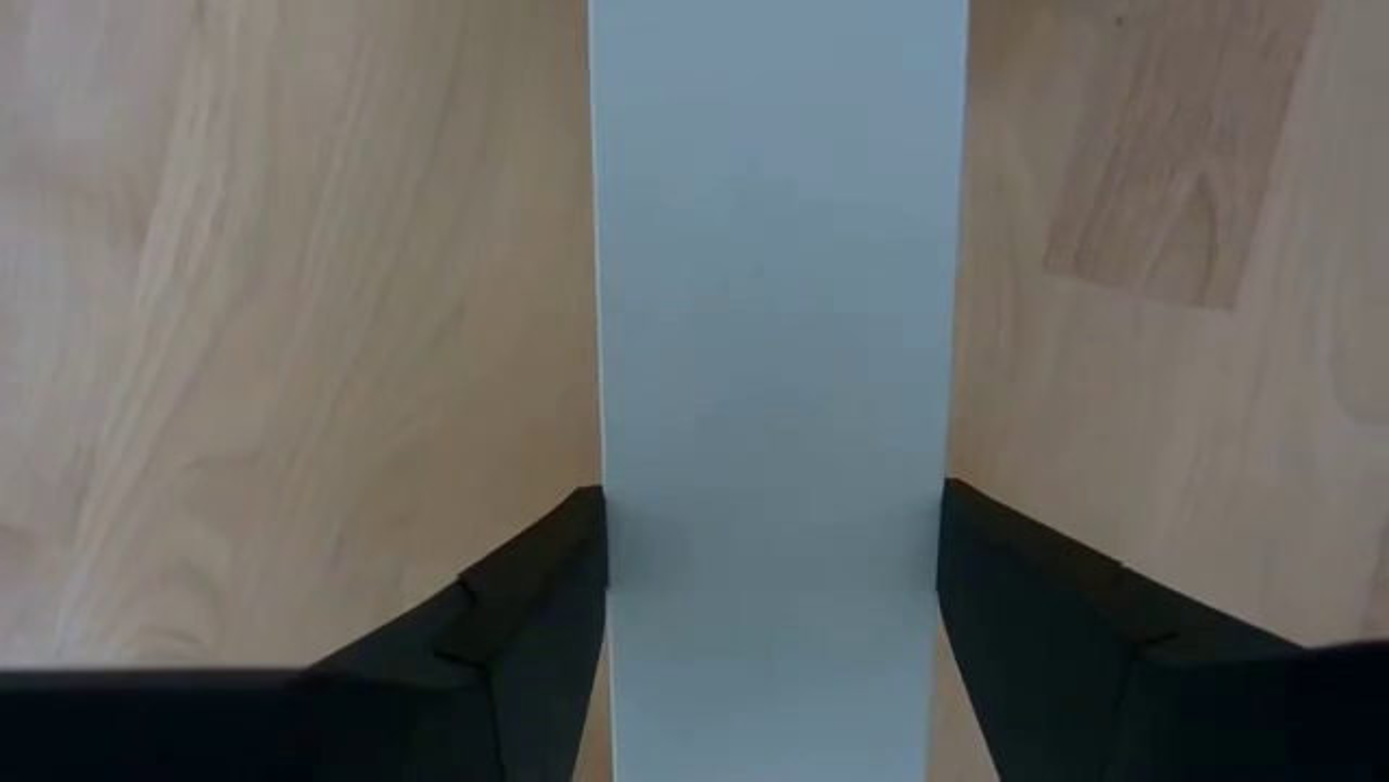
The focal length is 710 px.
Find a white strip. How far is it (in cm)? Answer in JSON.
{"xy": [778, 105], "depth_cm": 9.4}
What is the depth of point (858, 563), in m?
0.10
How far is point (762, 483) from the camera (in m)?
0.10
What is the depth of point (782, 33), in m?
0.09
